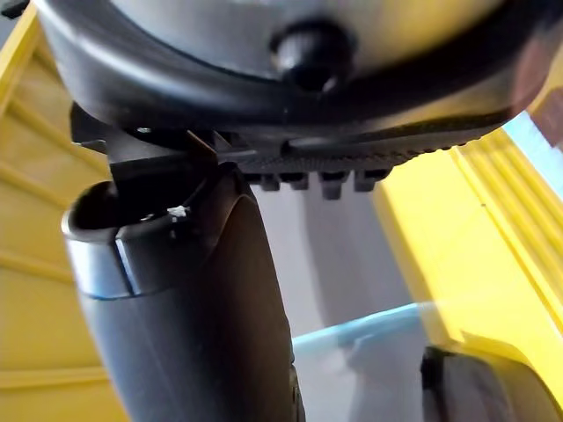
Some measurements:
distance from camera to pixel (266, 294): 80 millimeters
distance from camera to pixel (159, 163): 69 millimeters
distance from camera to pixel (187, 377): 63 millimeters
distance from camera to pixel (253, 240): 75 millimeters
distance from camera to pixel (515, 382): 157 millimeters
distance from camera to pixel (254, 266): 74 millimeters
